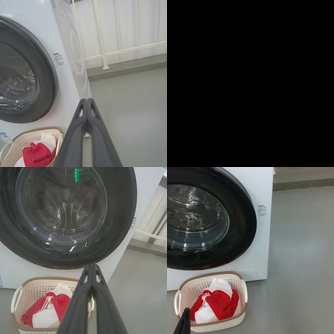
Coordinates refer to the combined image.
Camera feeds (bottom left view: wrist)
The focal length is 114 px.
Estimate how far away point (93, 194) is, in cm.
38.7
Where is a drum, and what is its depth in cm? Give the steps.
Location: (62, 211)
Endpoints: (17, 206), (107, 206)
Size in the image = 107 - 17 = 90 px
Real size ≈ 30.9 cm
Depth = focal length * real size / size in the image = 114 * 30.9 / 90 = 39.1 cm
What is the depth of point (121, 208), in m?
0.390
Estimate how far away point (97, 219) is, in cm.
44.1
